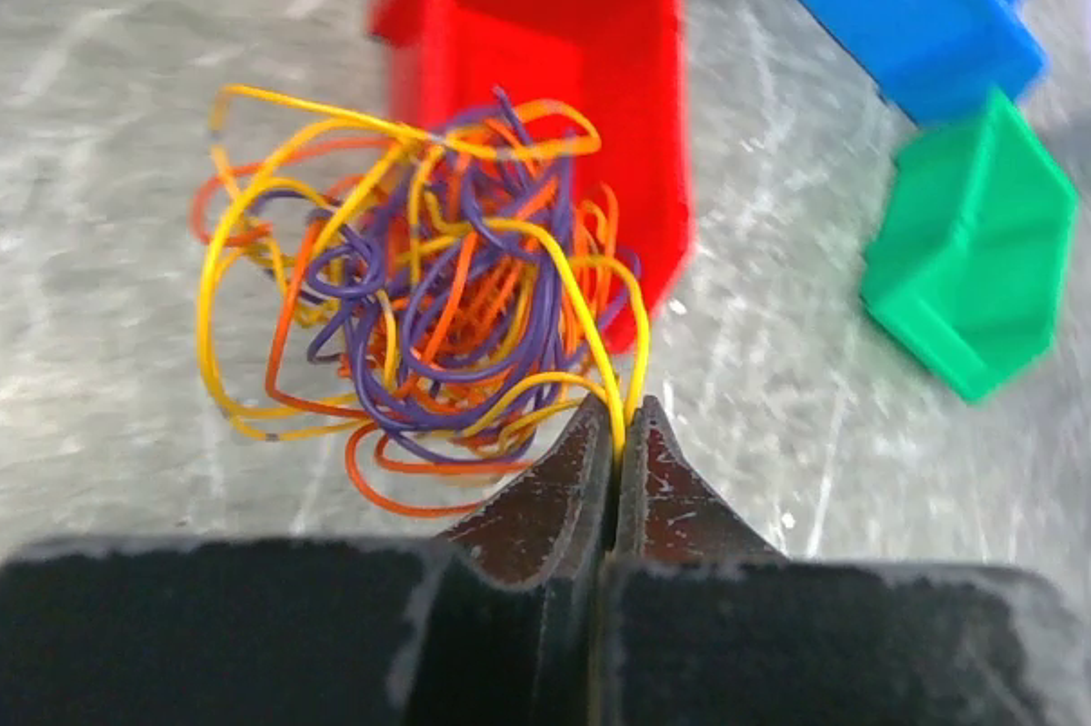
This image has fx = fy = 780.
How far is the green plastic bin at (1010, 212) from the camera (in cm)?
54.9
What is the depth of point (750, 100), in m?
0.49
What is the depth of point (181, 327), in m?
0.28
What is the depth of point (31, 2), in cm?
27.3
